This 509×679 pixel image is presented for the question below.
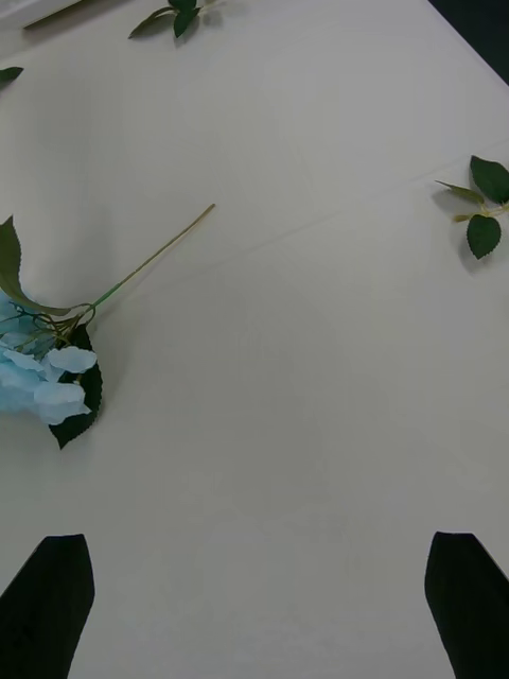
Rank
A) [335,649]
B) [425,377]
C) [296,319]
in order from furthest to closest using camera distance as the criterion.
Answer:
[296,319] → [425,377] → [335,649]

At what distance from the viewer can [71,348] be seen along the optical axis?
0.334 metres

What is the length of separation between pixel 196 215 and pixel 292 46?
0.849 feet

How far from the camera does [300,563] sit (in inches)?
12.27

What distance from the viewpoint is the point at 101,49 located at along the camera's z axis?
576mm

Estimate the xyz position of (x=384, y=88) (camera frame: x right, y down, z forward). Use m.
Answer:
(0.148, -0.277, 0.452)

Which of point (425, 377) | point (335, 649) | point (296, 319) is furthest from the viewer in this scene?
point (296, 319)

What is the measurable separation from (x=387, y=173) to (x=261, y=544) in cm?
36.2

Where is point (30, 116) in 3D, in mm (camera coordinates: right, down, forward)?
(-296, -304, 558)

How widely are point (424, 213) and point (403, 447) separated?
21.8 cm

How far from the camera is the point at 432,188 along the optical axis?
1.306 ft

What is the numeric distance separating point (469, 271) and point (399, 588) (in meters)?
0.262

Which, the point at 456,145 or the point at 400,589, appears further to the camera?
the point at 456,145

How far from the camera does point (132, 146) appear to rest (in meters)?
0.498

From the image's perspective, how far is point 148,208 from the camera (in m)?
0.460

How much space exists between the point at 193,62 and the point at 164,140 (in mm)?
130

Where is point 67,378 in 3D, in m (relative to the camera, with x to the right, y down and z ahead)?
(-0.157, 0.032, 0.358)

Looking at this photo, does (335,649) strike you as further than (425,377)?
No

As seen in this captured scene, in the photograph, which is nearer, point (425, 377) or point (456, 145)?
point (425, 377)

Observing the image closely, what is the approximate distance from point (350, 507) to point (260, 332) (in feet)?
0.539

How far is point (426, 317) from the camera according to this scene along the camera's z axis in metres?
0.356

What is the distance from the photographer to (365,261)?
1.265 ft

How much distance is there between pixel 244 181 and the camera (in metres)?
0.446
